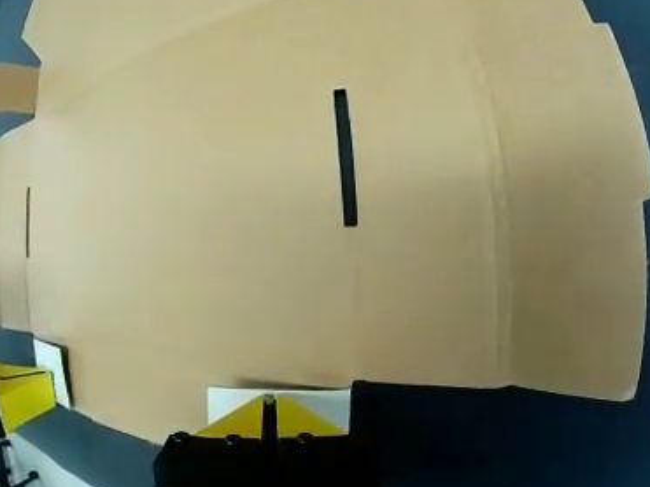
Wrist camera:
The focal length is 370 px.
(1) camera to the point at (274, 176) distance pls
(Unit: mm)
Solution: 120 mm.
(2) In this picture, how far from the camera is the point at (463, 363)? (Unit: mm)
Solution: 97 mm.
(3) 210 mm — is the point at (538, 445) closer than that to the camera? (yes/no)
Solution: Yes.
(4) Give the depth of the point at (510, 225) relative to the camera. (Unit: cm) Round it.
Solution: 10 cm.
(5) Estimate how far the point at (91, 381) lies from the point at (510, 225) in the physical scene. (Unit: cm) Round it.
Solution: 18 cm.
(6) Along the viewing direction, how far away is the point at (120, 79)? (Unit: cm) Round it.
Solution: 15 cm.
